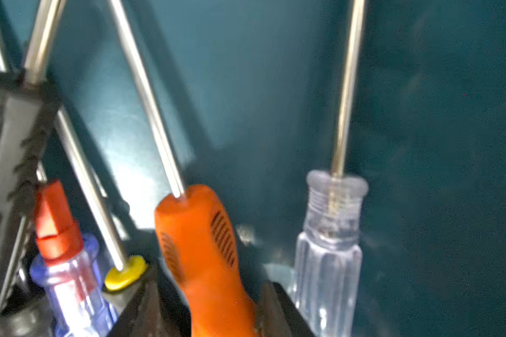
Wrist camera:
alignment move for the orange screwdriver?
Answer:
0.6 cm left; 1.8 cm up
